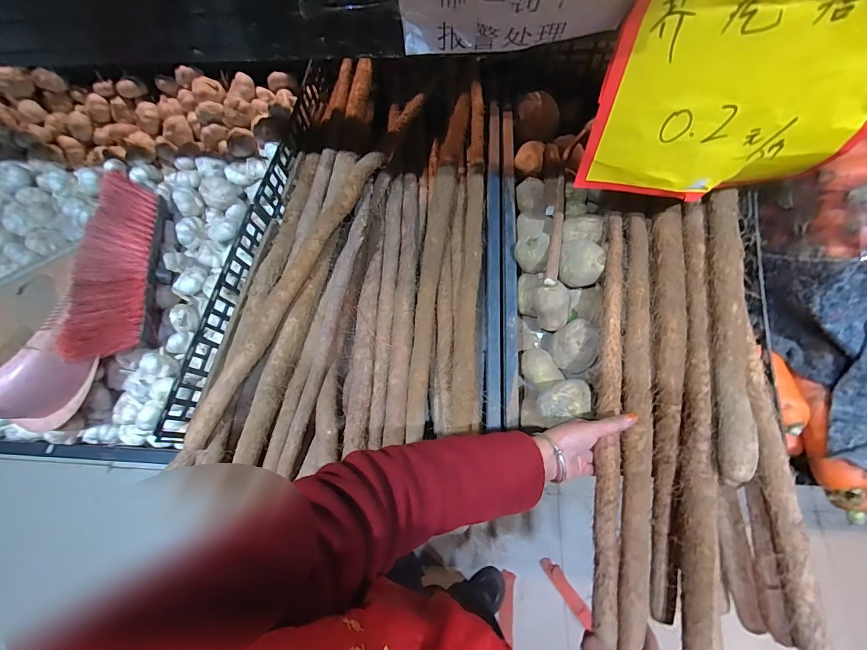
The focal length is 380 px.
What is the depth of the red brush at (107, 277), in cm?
59.5
